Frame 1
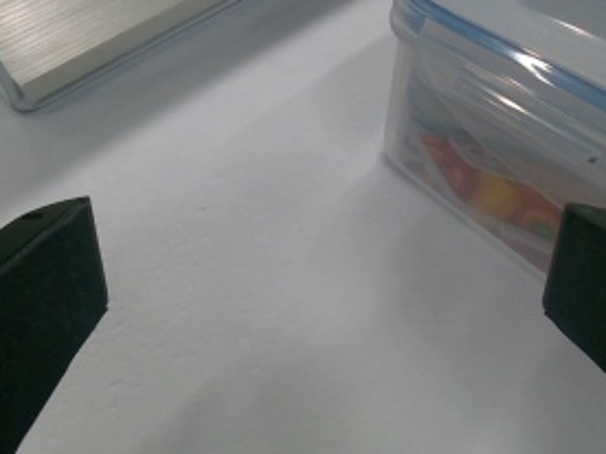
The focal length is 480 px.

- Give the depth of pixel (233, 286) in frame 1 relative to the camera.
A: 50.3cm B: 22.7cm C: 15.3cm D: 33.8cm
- C: 15.3cm
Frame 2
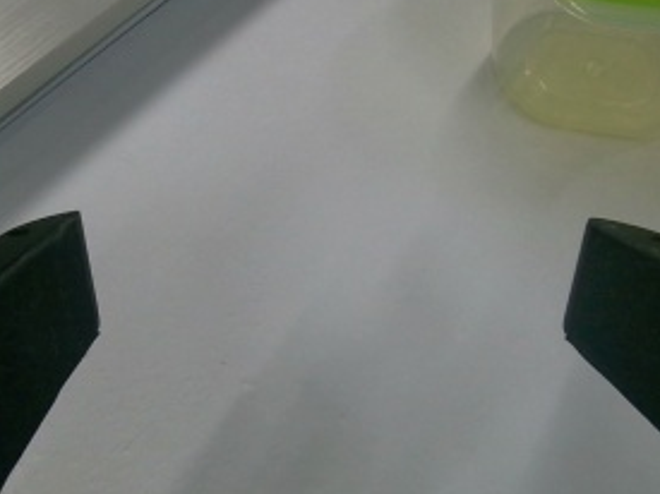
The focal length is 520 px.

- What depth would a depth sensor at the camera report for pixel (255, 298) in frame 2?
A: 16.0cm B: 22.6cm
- A: 16.0cm
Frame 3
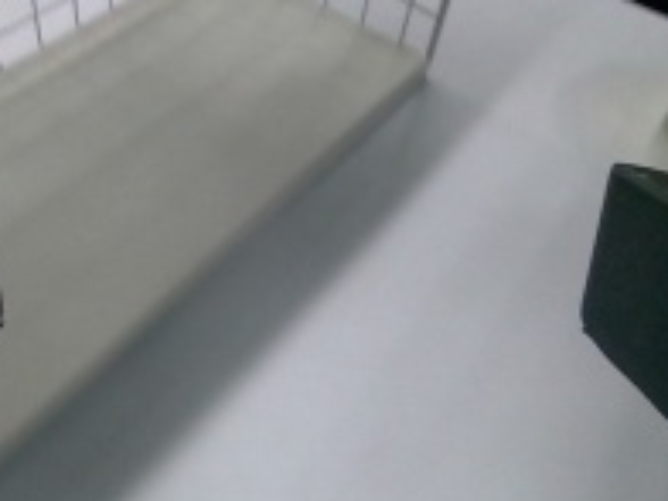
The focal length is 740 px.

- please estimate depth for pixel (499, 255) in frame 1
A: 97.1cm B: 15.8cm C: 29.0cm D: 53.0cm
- B: 15.8cm
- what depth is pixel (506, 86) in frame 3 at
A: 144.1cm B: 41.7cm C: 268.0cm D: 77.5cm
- B: 41.7cm
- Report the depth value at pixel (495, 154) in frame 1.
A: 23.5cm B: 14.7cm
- B: 14.7cm
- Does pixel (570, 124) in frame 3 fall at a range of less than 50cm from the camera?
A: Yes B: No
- A: Yes
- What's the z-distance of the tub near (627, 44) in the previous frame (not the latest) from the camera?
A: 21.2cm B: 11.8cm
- A: 21.2cm
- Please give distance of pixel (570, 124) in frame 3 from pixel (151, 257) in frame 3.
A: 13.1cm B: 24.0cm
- B: 24.0cm
